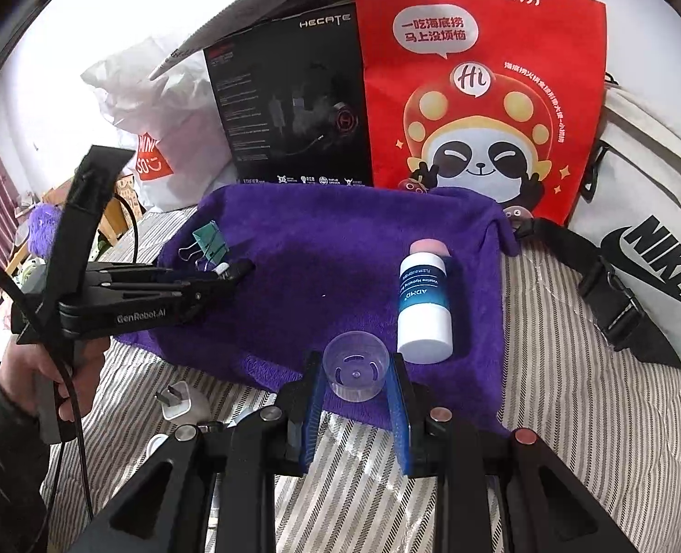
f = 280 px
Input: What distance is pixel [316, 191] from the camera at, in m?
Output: Roughly 0.300 metres.
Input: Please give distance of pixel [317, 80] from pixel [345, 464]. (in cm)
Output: Roughly 34.3 centimetres in a straight line.
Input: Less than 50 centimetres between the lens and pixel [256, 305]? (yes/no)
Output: yes
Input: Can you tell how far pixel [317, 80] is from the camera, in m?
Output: Around 0.249 metres.
